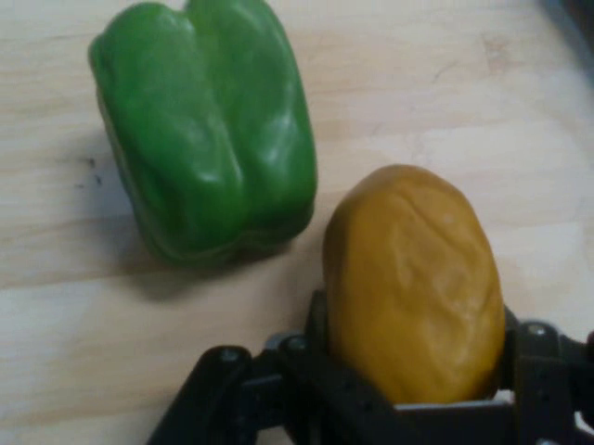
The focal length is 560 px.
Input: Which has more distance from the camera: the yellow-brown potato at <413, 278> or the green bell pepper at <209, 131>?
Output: The green bell pepper.
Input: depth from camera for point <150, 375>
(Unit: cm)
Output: 19.2 centimeters, roughly.
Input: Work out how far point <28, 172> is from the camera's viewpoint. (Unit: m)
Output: It's 0.215 meters away.
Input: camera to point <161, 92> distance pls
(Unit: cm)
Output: Looks like 16.2 centimeters.
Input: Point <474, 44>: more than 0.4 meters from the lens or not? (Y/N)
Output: N
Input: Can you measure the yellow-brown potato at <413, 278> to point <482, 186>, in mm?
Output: Straight line: 102 millimeters.
